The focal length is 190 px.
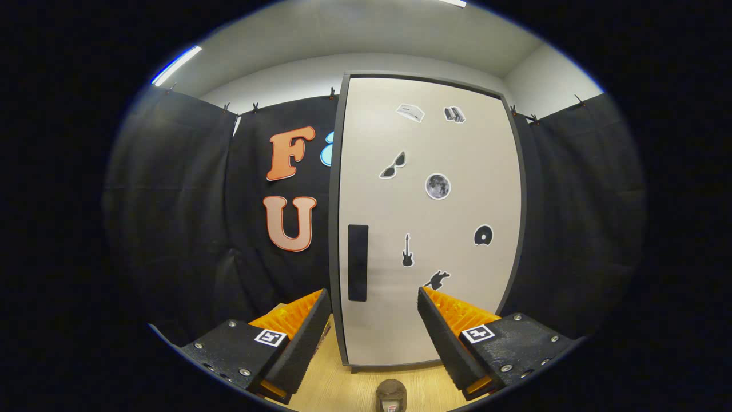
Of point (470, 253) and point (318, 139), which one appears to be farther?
point (318, 139)

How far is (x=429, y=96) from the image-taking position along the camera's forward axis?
292 millimetres

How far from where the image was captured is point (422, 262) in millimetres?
297

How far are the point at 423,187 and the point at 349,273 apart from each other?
7.98 inches

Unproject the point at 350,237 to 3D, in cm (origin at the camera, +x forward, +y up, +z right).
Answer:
(29.3, -4.3, -3.3)

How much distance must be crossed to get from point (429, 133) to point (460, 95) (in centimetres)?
15.3

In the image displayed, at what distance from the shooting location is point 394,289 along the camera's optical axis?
29.9cm

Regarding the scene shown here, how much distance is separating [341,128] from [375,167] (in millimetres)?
105

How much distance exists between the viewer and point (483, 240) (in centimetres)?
29.5

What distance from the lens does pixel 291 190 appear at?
2.952 feet

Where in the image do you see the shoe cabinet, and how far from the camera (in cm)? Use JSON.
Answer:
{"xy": [429, 223], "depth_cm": 29.5}

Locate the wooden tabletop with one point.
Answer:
(337, 383)

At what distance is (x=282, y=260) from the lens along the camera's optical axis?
89.2 cm

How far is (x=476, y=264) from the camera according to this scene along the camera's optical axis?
29.7cm

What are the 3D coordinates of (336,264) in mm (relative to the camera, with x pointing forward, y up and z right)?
(296, -95, -57)

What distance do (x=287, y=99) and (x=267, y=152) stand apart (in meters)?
0.508

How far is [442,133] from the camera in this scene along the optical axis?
0.292m

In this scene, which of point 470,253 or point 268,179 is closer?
point 470,253
